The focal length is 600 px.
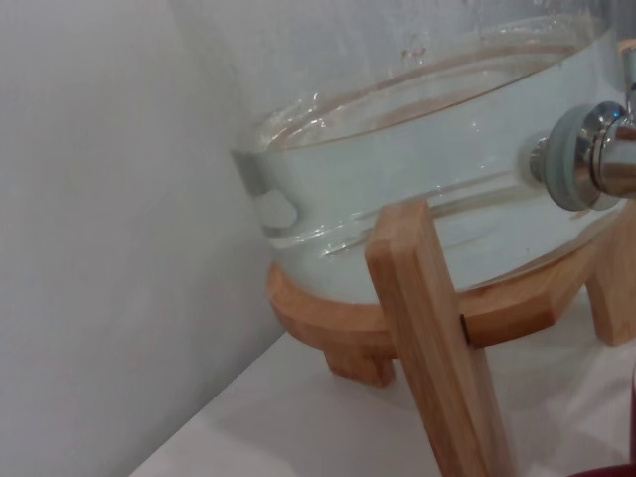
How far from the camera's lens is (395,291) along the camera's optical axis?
15.6cm

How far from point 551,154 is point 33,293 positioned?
251 millimetres

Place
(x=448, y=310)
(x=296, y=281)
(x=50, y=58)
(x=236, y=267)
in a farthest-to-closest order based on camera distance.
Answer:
1. (x=236, y=267)
2. (x=50, y=58)
3. (x=296, y=281)
4. (x=448, y=310)

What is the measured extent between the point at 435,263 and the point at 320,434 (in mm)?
178

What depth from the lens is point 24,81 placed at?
300 millimetres

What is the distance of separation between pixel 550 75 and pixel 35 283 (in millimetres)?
256

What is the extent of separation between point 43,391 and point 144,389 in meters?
0.060

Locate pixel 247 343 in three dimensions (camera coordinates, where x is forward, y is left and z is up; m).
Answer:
(0.415, 0.043, -0.070)

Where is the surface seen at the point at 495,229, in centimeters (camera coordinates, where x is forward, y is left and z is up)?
(19.3, -5.8, 0.4)

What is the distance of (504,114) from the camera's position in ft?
0.587

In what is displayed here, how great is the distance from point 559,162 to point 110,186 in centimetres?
24.1

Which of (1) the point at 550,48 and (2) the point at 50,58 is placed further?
(2) the point at 50,58

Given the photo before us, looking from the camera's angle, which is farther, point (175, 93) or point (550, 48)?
point (175, 93)

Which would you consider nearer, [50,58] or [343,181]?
[343,181]

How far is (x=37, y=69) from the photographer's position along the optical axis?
0.999 ft

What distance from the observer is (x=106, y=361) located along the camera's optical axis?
33.8 cm

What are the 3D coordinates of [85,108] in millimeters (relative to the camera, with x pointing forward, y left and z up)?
(324, 119, 70)

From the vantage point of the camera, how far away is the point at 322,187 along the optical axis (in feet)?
0.643

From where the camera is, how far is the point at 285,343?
413 mm

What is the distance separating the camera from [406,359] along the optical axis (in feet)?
0.544

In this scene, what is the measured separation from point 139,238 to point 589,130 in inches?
9.90

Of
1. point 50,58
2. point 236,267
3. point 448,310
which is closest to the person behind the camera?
point 448,310

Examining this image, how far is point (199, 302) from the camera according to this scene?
38.4 centimetres
